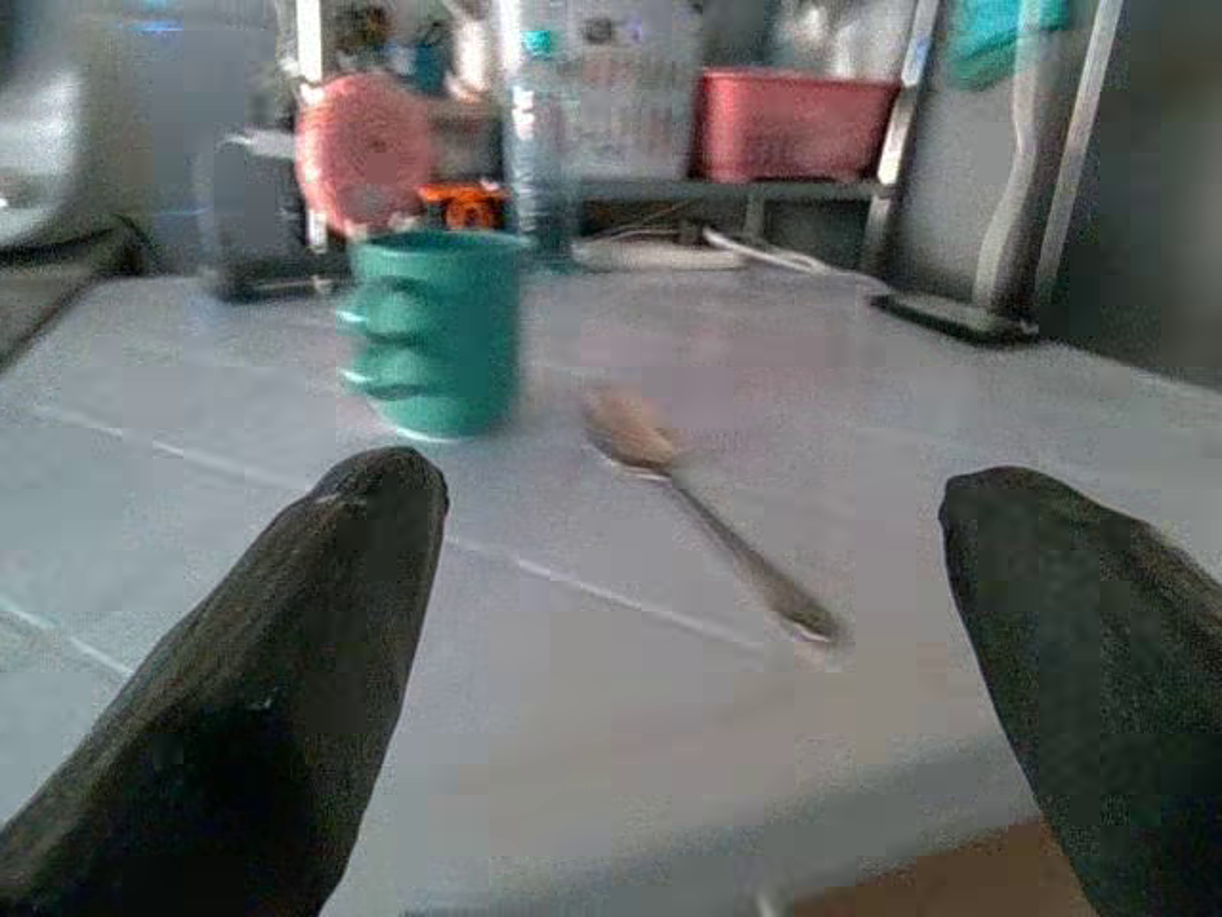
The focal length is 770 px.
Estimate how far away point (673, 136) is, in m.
0.87
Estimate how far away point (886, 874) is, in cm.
21.0
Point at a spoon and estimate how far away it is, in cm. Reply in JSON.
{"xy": [625, 430], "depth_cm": 37.5}
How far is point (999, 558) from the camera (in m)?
0.09
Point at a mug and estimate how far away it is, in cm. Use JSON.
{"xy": [430, 314], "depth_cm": 34.9}
